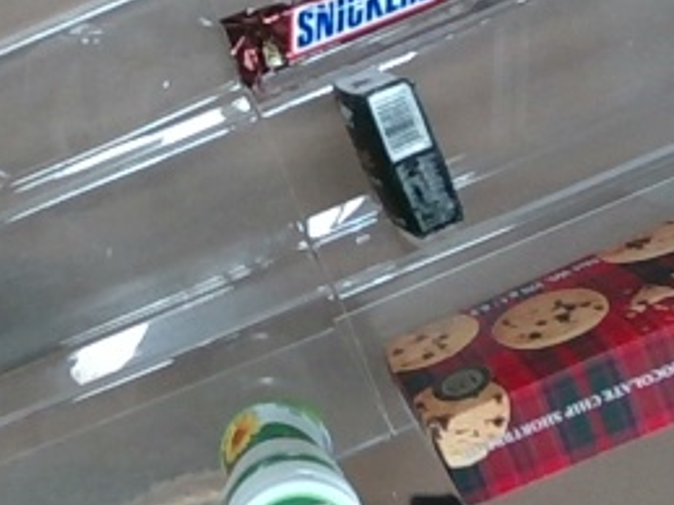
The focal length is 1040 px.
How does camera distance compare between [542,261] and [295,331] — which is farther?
[542,261]

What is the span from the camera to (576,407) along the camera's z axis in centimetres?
40.1

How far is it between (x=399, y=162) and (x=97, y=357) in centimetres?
22.4

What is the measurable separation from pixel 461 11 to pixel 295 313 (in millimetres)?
198

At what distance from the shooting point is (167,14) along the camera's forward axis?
55.4 cm

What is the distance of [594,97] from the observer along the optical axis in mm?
610

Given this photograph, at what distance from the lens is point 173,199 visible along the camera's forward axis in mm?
583

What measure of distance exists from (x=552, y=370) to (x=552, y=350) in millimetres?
15

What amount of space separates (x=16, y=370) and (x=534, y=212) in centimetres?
30.5

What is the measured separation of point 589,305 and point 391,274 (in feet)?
0.453

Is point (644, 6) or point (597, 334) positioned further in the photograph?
point (644, 6)

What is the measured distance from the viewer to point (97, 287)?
23.07 inches

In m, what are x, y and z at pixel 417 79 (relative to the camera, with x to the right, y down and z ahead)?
(0.046, -0.099, 0.593)

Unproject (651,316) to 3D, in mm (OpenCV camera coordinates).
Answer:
(115, 22, 408)

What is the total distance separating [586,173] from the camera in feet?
1.989

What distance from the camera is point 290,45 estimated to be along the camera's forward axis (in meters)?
0.504

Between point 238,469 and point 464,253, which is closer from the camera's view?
point 238,469

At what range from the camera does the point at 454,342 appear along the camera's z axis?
466mm

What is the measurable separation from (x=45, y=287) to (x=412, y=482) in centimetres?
24.9

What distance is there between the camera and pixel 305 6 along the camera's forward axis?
49.6 centimetres

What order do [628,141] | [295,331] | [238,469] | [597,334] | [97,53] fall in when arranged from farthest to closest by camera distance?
[628,141], [97,53], [295,331], [597,334], [238,469]

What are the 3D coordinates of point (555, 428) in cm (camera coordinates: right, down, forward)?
(7.8, 6.3, 40.1)

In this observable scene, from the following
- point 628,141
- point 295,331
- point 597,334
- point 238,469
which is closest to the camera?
point 238,469
